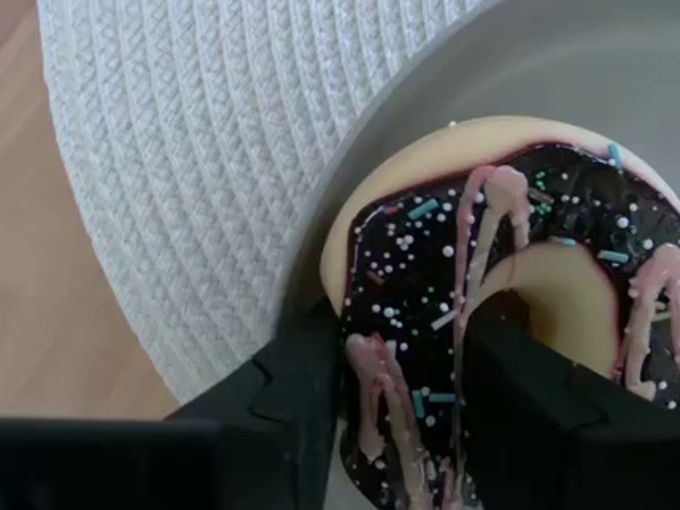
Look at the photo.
Question: Which horizontal and vertical shift centers the end effector on the chocolate donut at pixel (518, 305)?
Answer: Right 0.027 meters / up 0.006 meters

